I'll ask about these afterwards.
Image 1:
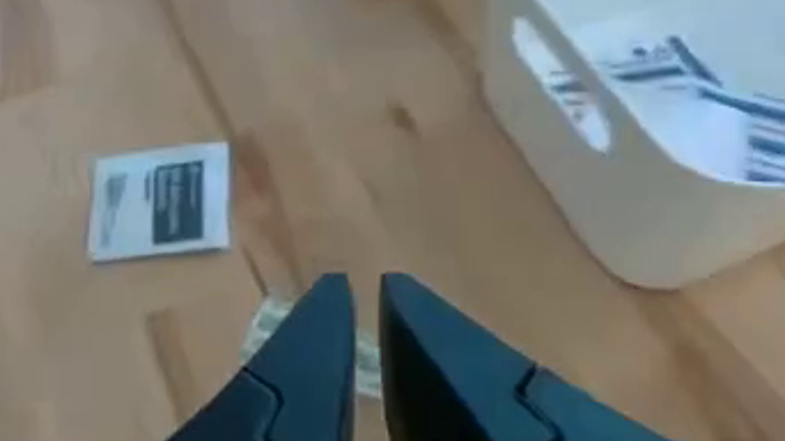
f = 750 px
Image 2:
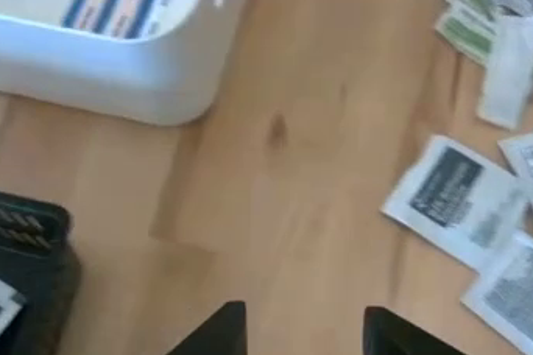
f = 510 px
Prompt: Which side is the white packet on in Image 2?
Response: right

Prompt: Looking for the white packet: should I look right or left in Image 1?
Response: left

